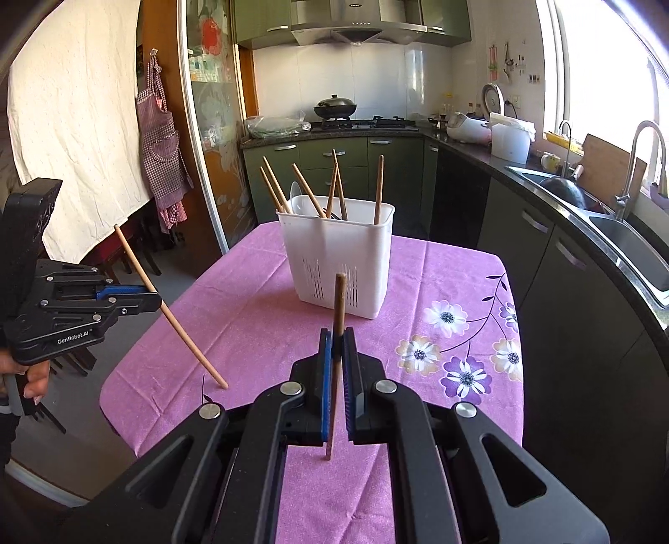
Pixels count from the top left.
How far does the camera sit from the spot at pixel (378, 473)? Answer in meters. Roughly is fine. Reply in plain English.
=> Close to 0.20 m.
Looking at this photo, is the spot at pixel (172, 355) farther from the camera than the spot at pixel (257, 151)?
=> Nope.
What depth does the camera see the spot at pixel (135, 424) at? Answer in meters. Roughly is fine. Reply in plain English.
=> Its depth is about 0.23 m.
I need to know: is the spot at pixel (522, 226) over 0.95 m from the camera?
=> Nope.
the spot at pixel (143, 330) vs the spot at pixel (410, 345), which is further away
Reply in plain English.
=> It would be the spot at pixel (143, 330).
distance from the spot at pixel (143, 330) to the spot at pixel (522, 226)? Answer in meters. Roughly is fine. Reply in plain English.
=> roughly 1.99 m
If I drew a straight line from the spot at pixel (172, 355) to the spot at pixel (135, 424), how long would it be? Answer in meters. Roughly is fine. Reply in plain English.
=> Around 0.13 m.
